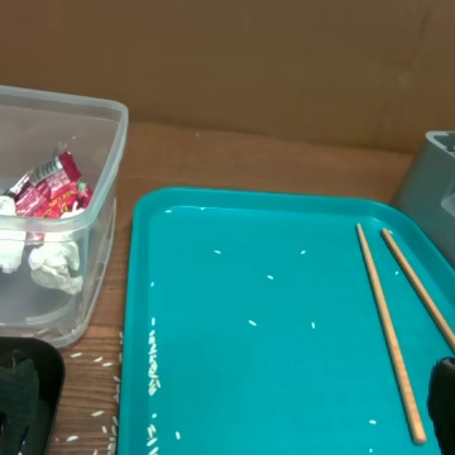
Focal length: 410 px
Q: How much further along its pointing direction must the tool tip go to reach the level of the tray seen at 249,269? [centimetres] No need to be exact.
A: 24 centimetres more.
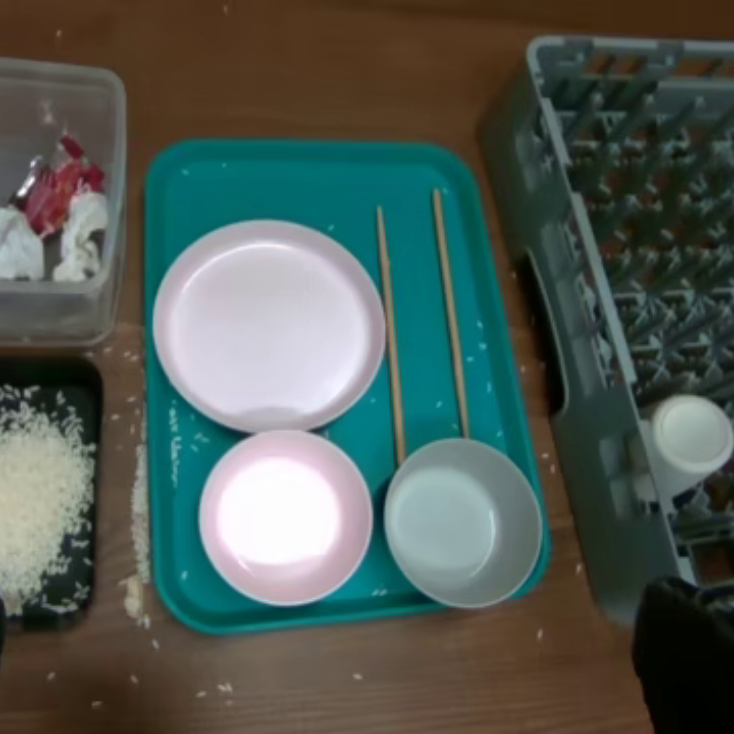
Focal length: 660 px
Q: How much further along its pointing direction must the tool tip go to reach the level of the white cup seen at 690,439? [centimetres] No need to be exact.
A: 32 centimetres more.
